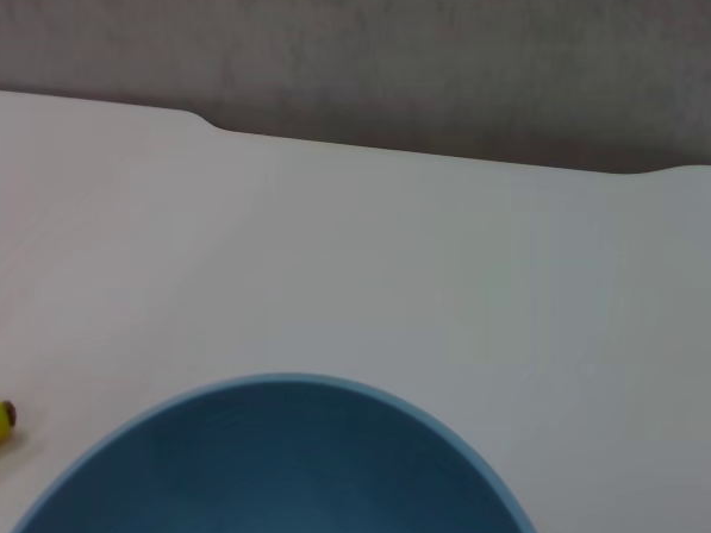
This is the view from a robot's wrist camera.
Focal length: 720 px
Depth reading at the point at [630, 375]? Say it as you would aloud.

Thirty-six centimetres

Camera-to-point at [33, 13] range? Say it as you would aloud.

Sixty-two centimetres

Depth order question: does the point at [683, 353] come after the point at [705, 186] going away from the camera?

No

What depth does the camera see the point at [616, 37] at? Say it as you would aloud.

Forty-six centimetres

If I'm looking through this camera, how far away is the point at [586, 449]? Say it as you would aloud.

Thirty-three centimetres

